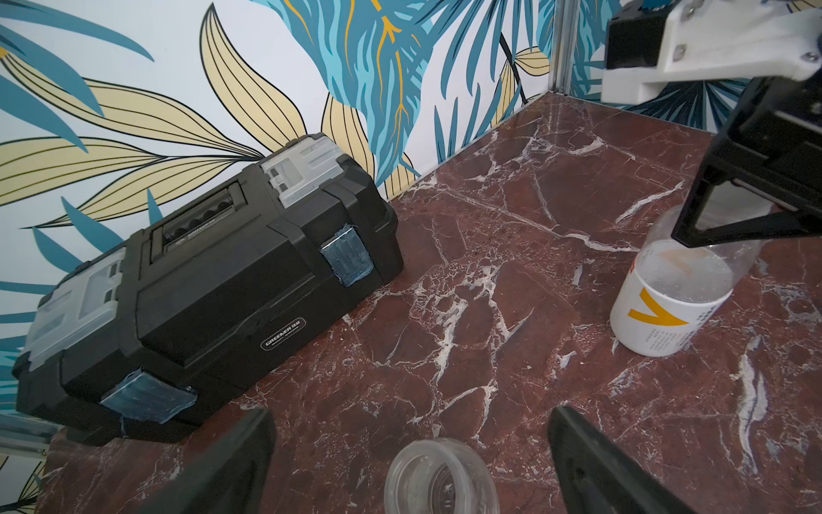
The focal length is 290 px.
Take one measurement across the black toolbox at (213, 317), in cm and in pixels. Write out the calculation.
Actual size ~ 23.7 cm
Edges: (145, 228), (259, 378)
Apparent size = sqrt((259 - 145)**2 + (378 - 228)**2) = 188 px
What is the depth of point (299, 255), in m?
0.330
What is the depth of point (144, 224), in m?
0.413
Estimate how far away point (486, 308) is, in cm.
39.2
